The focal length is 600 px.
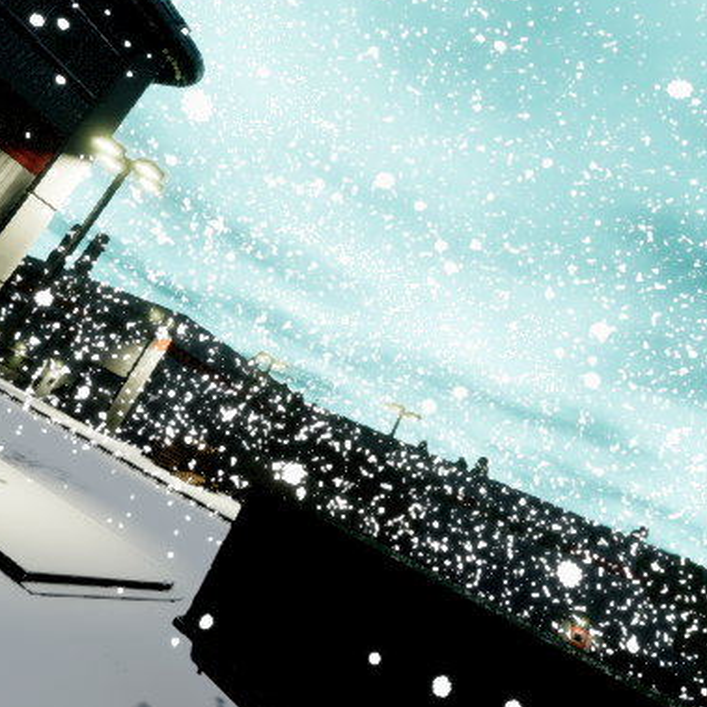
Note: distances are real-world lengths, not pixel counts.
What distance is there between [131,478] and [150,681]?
2454cm

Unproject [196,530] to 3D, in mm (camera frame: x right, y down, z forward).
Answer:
(-6734, 7598, 27542)

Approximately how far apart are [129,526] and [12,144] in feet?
42.4

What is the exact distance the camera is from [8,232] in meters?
17.1

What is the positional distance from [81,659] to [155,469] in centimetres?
3215

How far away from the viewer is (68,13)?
54.7 ft

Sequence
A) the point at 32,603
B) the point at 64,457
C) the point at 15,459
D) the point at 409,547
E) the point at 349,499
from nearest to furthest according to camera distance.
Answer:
the point at 32,603 < the point at 15,459 < the point at 64,457 < the point at 349,499 < the point at 409,547

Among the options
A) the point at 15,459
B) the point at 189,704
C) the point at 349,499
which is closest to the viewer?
the point at 189,704

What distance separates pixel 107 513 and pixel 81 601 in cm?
981

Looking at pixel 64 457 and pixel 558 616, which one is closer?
pixel 64 457

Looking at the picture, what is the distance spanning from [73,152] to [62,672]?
13963mm

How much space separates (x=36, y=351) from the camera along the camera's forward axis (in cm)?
5501

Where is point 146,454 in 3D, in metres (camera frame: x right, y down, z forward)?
(-15.04, 7.15, 46.08)

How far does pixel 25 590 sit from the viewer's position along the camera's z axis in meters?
12.2

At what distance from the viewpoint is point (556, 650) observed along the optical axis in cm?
633

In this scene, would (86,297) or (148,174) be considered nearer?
(148,174)

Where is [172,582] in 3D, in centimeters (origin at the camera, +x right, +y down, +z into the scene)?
(-458, 581, 1638)

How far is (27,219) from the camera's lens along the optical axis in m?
17.4

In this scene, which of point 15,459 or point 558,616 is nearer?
point 15,459

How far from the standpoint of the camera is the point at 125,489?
96.4 feet

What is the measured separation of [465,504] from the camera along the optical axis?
55.9 meters

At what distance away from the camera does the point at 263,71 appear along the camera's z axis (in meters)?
6.88

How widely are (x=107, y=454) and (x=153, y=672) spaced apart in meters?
30.0
